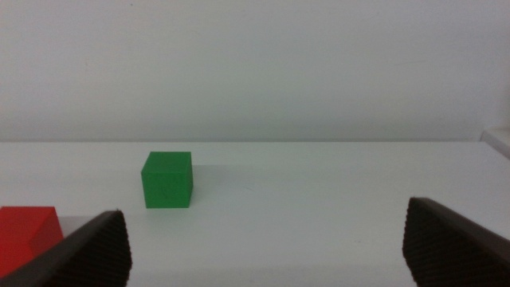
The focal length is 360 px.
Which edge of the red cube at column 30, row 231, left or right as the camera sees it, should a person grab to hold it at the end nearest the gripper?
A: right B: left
A
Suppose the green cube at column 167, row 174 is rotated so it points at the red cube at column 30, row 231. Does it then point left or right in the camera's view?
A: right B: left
B
